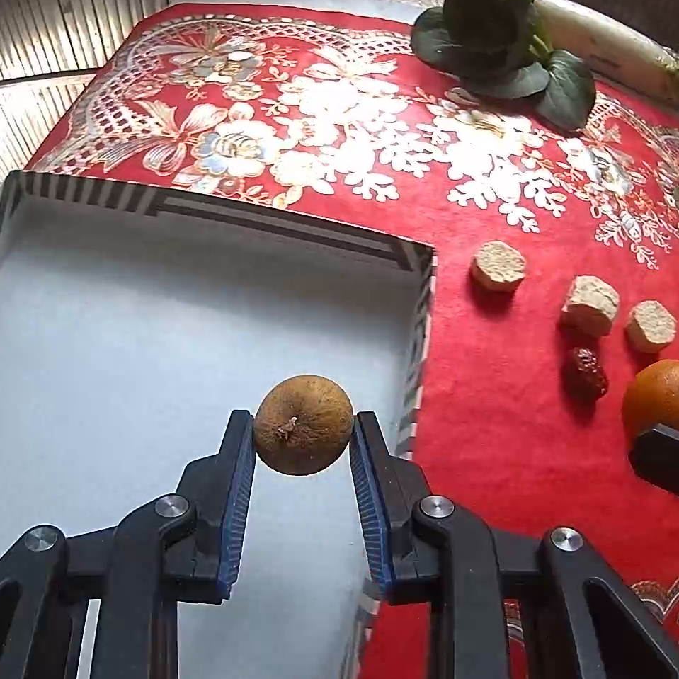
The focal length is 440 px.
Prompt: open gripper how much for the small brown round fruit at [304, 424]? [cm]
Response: 2.6cm

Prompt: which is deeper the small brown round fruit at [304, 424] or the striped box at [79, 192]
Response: the striped box

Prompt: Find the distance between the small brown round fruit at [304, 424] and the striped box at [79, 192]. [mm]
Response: 172mm

